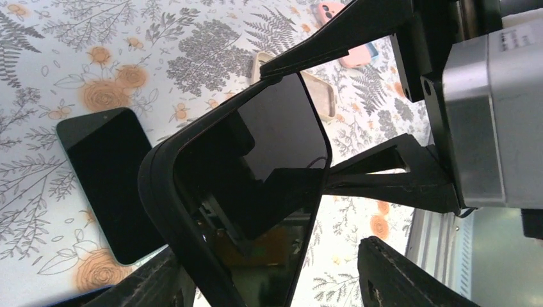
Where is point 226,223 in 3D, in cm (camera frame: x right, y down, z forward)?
(-1.6, 2.5, 9.7)

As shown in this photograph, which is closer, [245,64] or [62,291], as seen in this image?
[62,291]

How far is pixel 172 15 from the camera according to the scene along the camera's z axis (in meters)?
0.379

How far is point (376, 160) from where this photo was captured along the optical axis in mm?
189

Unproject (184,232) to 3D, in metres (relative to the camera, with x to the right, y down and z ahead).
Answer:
(-0.025, 0.022, 0.078)

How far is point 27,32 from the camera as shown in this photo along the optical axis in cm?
27.6

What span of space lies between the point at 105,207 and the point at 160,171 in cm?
20.8

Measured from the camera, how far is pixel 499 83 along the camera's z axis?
6.6 centimetres

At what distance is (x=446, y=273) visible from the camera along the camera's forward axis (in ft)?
1.480

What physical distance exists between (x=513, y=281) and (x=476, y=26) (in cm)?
64.9

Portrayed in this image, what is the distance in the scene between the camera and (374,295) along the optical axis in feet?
0.219

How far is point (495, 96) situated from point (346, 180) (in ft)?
0.376

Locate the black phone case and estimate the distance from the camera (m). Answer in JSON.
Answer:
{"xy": [163, 192], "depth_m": 0.077}

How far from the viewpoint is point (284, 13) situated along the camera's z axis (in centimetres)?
51.9

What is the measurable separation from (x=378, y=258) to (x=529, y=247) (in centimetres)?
78.0

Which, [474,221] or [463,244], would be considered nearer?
[463,244]

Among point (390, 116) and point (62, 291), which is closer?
point (62, 291)

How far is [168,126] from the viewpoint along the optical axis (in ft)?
1.027
